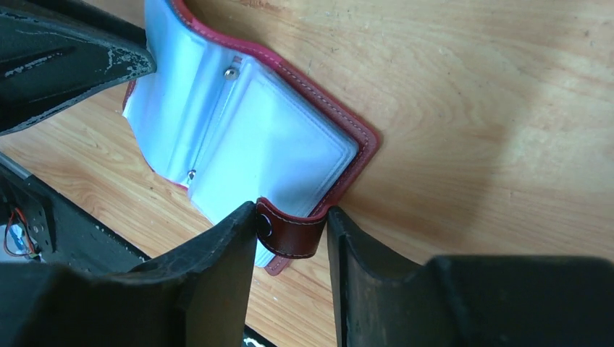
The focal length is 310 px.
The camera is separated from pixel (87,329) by 3.7 cm.
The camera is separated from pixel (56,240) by 35.1 cm.
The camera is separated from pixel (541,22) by 9.3 cm.
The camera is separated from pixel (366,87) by 12.6 cm.
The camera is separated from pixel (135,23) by 18.5 cm.
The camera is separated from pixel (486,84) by 10.5 cm.
